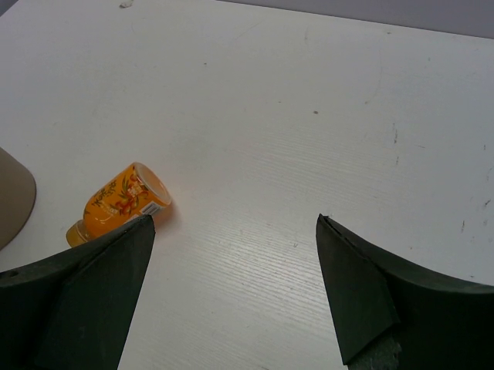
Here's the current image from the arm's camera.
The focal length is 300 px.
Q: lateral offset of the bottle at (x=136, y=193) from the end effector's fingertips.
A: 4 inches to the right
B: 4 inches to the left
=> B
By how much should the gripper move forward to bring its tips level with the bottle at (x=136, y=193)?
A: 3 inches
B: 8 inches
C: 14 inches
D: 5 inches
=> D
